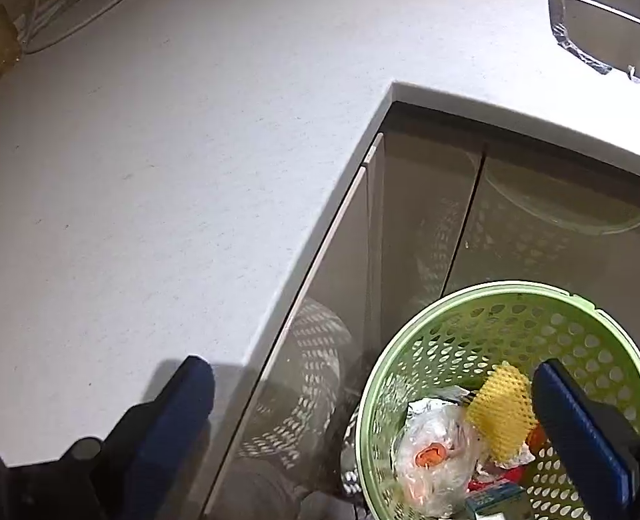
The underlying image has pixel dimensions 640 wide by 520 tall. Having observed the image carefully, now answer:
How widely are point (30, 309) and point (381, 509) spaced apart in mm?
269

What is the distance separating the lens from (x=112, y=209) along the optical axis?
223 mm

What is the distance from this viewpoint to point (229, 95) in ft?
0.858

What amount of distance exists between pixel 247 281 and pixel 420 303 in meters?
0.384

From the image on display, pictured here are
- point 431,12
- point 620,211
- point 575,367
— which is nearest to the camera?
point 620,211

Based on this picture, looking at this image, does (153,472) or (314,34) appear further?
(314,34)

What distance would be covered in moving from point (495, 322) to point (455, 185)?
14.9 cm

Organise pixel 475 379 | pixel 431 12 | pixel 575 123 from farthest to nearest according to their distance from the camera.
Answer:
pixel 475 379 → pixel 431 12 → pixel 575 123

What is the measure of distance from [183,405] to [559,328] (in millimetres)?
362

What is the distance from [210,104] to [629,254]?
1.192ft

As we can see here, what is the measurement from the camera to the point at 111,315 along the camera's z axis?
7.38 inches

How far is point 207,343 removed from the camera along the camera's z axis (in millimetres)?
174

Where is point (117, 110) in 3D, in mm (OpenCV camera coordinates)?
(-161, -114, 276)

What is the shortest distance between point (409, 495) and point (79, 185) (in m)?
0.487

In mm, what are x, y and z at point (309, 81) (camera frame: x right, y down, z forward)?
(-9, -119, 258)

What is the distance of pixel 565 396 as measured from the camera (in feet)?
0.284

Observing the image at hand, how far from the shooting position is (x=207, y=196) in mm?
216

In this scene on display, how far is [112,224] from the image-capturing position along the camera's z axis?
0.217 meters

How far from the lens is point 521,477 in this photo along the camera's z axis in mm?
437

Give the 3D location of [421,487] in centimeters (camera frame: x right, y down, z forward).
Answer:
(12.0, 28.9, 45.2)

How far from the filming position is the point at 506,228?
340mm

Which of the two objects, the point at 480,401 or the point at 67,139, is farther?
the point at 480,401

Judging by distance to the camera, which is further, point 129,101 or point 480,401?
point 480,401
